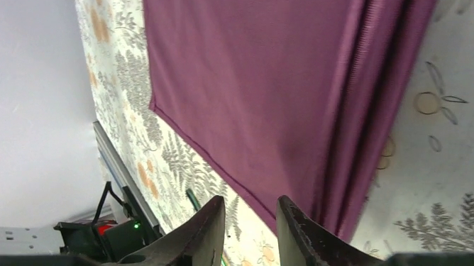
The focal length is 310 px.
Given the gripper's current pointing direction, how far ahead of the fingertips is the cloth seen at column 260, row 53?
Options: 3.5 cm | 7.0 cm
7.0 cm
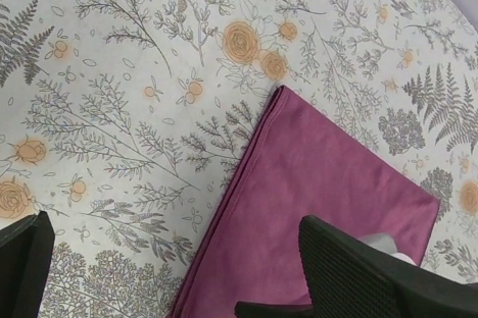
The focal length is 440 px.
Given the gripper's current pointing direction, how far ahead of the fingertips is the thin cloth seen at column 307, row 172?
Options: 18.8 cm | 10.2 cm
18.8 cm
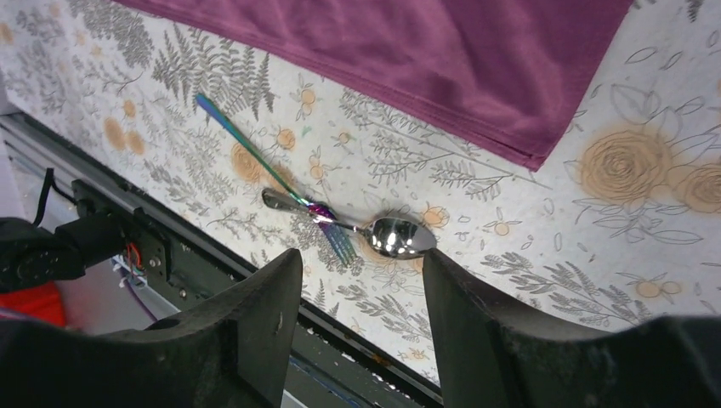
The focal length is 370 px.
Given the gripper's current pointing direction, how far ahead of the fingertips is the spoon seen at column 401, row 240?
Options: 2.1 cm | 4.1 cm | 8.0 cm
8.0 cm
